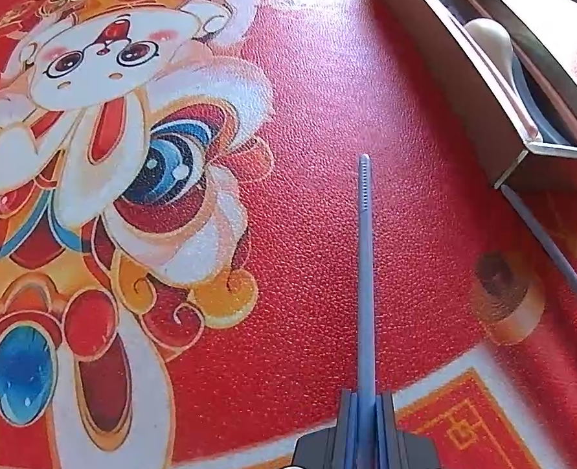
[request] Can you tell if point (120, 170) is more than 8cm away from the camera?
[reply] Yes
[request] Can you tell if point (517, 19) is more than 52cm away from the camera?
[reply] No
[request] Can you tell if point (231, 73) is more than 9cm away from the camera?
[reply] Yes
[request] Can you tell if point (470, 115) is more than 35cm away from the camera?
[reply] No
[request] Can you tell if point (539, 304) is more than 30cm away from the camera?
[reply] No
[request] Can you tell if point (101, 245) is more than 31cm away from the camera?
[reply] No
